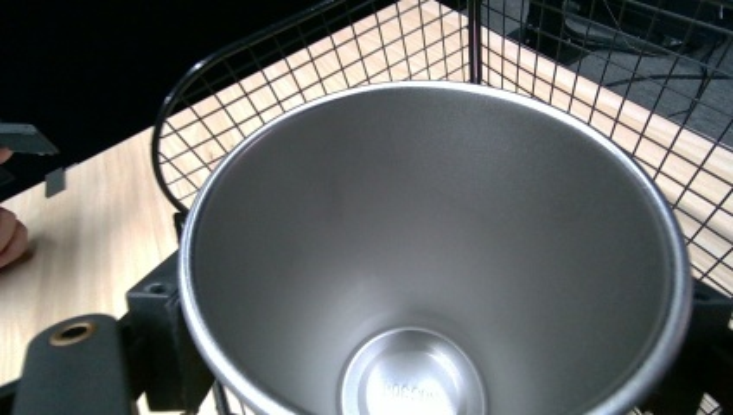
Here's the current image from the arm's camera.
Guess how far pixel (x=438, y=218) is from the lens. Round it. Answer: 4 inches
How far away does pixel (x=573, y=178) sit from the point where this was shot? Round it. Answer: 3 inches
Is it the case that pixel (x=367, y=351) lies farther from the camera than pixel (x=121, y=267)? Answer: no
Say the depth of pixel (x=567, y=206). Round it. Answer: 3 inches
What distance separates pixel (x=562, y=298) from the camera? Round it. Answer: 3 inches
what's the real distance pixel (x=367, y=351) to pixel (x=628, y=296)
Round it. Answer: 3 inches
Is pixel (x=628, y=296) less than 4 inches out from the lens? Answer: yes
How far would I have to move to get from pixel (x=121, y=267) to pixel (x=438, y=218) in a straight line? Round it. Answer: 13 inches
